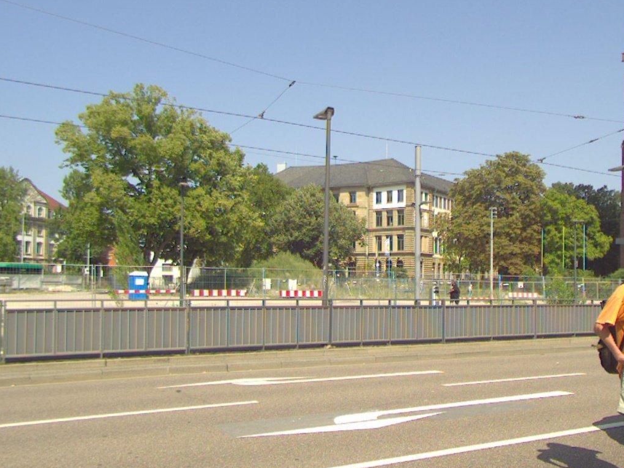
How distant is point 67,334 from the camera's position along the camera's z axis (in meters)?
9.88

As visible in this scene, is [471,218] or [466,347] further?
[471,218]

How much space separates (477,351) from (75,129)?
55036 millimetres

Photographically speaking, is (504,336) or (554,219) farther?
(554,219)

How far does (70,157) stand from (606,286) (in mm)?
64559

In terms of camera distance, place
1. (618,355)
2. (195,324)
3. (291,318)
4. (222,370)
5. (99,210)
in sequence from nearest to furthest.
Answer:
(618,355), (222,370), (195,324), (291,318), (99,210)

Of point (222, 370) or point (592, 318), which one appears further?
point (222, 370)

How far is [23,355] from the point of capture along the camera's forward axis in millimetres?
9813

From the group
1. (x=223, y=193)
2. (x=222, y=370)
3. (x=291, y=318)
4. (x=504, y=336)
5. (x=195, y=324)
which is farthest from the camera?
(x=223, y=193)

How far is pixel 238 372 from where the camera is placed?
31.6 feet

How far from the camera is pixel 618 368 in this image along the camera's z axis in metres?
3.84

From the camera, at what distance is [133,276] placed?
156ft

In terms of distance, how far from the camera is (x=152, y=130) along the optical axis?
64.7 metres

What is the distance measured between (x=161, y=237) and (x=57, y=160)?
12.4 meters

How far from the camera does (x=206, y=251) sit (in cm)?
6560

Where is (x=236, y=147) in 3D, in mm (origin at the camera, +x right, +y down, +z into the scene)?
(-8929, -9883, 73674)

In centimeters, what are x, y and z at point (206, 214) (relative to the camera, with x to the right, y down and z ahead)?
(-1065, -190, 6283)

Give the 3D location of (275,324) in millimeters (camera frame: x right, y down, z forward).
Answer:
(-671, 1660, 11520)

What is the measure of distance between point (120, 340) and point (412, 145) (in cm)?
1839

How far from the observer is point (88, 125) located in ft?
225

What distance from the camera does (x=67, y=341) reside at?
9.91 metres

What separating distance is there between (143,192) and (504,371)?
56.5 metres

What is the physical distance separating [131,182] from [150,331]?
56381mm
